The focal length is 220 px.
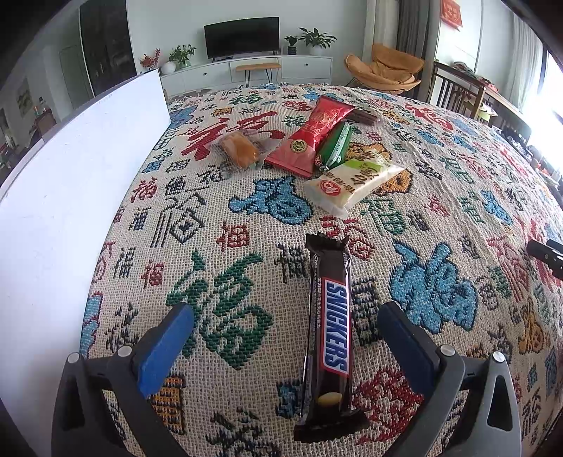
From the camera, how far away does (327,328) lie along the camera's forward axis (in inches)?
3.51

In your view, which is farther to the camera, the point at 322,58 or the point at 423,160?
the point at 322,58

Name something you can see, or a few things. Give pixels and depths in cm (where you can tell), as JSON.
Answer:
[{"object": "white snack pack", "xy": [352, 180], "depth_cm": 15.1}, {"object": "green pack", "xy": [335, 143], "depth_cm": 17.4}, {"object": "red pack", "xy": [314, 137], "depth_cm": 17.9}, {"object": "patterned tablecloth", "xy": [246, 225], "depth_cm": 14.9}, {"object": "white box wall", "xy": [71, 175]}, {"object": "clear-wrapped cake", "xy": [240, 150]}]

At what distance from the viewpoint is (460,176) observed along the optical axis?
0.194 m

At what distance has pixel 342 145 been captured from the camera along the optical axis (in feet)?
0.578

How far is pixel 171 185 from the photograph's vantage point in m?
0.178

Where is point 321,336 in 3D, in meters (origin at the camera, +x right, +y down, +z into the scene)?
(0.016, 0.041, 0.087)

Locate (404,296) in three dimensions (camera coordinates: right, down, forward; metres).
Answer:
(0.073, 0.033, 0.115)

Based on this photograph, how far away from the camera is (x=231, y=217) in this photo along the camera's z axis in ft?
0.505

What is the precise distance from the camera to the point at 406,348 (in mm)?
71

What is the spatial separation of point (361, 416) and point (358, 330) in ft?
0.165

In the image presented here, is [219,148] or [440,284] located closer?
[440,284]

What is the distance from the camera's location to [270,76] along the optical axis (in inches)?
77.08

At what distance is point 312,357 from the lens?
3.36 inches

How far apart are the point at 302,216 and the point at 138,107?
23.5 centimetres

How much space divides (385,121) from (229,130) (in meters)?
0.225

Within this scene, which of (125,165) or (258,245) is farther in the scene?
(125,165)

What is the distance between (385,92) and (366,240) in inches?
74.75
